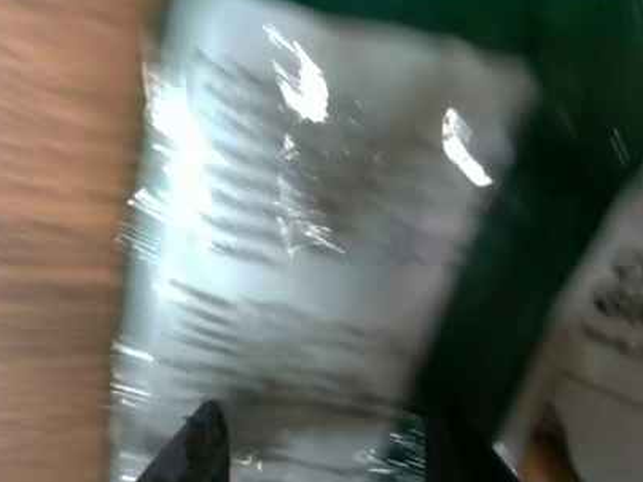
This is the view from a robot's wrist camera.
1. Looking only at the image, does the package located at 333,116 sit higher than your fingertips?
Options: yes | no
yes
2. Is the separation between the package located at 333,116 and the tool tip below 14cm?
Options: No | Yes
Yes
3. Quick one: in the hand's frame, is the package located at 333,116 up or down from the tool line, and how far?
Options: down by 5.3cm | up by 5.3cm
up by 5.3cm
